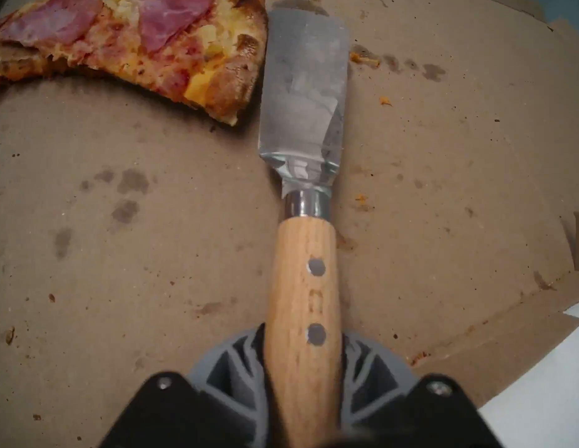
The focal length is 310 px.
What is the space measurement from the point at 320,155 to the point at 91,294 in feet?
0.392

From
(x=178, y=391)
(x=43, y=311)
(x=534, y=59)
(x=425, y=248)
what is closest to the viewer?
(x=178, y=391)

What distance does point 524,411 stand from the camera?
147 mm

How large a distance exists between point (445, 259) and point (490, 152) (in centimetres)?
12.0

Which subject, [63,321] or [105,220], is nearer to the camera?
[63,321]

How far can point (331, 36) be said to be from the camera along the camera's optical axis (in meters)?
0.175

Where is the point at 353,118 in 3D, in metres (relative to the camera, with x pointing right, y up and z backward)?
(0.043, 0.073, -0.205)

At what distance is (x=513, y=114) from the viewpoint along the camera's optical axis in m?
0.267

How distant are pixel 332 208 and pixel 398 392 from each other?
0.111 m

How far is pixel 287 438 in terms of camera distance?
0.248 feet

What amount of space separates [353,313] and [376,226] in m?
0.054

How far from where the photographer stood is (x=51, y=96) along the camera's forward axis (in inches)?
6.26

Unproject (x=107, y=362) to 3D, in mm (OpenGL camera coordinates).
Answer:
(-75, -56, -114)

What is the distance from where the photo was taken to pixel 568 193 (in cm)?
24.1

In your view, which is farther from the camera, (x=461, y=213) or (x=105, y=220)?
(x=461, y=213)

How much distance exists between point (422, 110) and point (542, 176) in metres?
0.130

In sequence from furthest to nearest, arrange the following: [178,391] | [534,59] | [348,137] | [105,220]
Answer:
[534,59] > [348,137] > [105,220] > [178,391]

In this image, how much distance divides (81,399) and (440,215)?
0.698 feet

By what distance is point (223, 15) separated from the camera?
172 mm

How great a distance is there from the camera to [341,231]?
0.165m

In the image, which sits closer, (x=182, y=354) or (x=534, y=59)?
(x=182, y=354)

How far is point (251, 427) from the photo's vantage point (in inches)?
2.58

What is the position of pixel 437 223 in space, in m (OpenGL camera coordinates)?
(0.093, 0.001, -0.185)
